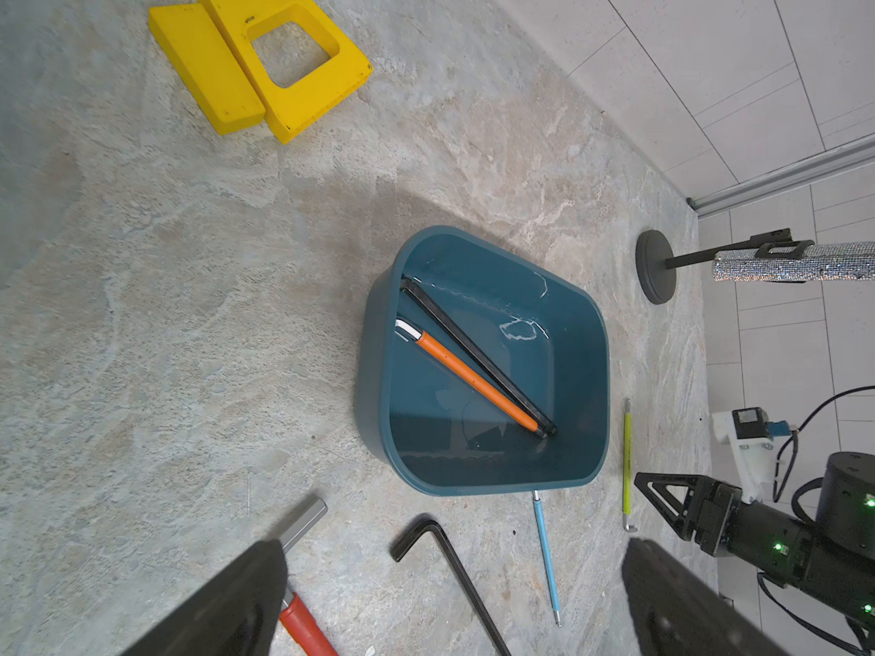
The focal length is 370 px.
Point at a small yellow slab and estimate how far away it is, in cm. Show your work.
Position in the image: (188, 37)
Edges: (182, 79), (229, 49)
Apparent size = sqrt((229 - 182)^2 + (79 - 49)^2) = 56 px
Physical size: about 3.2 cm
Distance from the camera = focal length * physical size / apparent size = 370 * 3.2 / 56 = 21.1 cm
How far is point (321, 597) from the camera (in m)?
0.232
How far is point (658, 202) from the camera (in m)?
0.645
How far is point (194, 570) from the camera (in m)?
0.193
